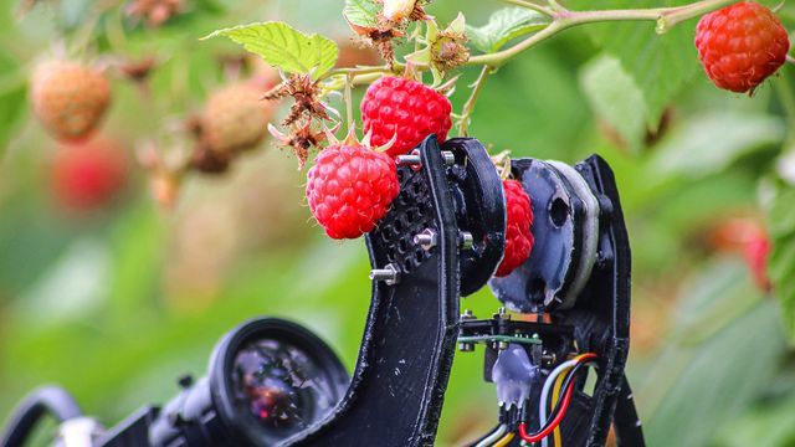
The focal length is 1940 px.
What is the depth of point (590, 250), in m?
0.46
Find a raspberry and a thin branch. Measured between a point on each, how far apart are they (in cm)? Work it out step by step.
Raspberry: at (516, 227), depth ≈ 46.3 cm
Thin branch: at (472, 101), depth ≈ 47.4 cm
Difference in the image plane ≈ 3.2 cm
Depth difference = 47.4 - 46.3 = 1.1 cm
Total distance = √(difference in the image plane² + depth difference²) = √(3.2² + 1.1²) = 3.4 cm
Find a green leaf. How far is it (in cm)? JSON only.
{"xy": [285, 46], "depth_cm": 45.7}
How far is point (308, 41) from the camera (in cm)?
45.5
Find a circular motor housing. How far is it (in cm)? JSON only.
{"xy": [553, 239], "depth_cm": 46.9}
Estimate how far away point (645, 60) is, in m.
0.62
